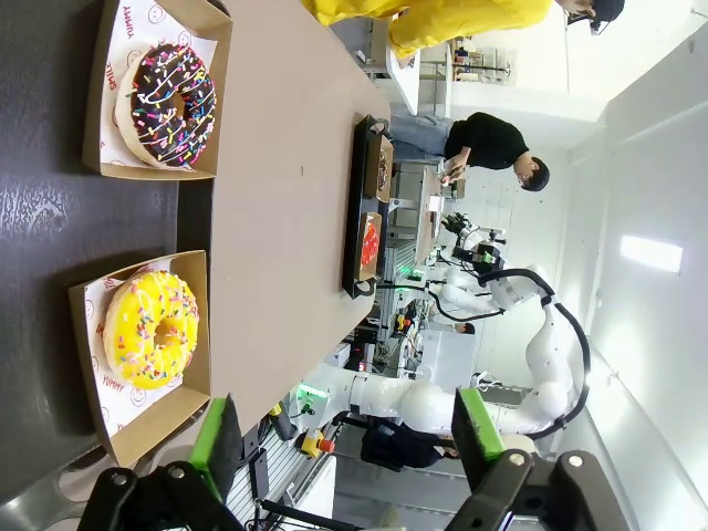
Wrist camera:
Question: Which has more distance from the camera: the spot at x=647, y=288 or the yellow donut near x=153, y=329?
Answer: spot at x=647, y=288

Question: camera to the spot at x=224, y=215 longer than camera to the chocolate donut near x=166, y=91?
Answer: yep

Question: I'd like the distance from the camera to the spot at x=639, y=154. Answer in cm. Leave out the unit.
Answer: 255

